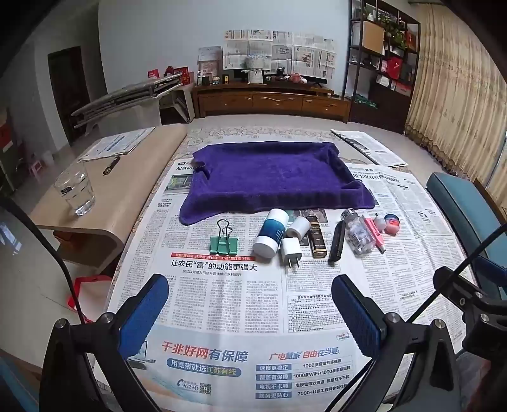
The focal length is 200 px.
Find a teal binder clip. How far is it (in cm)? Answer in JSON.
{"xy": [222, 245], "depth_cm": 30.0}
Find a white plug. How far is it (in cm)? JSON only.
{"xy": [289, 248], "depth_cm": 27.2}
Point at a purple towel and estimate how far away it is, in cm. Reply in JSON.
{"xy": [245, 177], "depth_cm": 42.1}
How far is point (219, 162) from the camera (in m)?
0.46
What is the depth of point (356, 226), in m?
0.30
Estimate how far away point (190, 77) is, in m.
1.81
